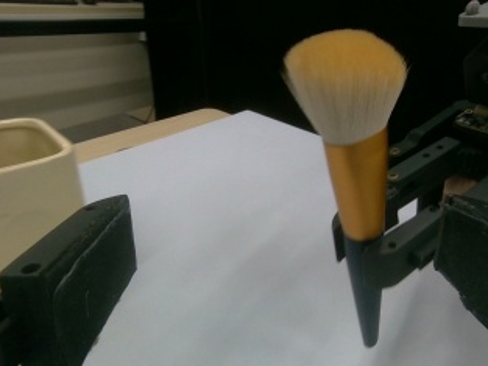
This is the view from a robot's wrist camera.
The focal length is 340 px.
- Can you estimate how wide the gold ferrule at (357, 159) actually is in cm? Round it.
- roughly 2 cm
- camera to the gold ferrule at (357, 159) distance pls
Answer in cm. Round it.
- roughly 11 cm
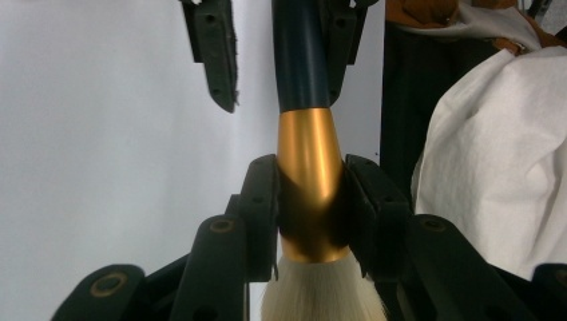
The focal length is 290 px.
- camera to the brush distance pls
Answer in cm. Round it.
- roughly 8 cm
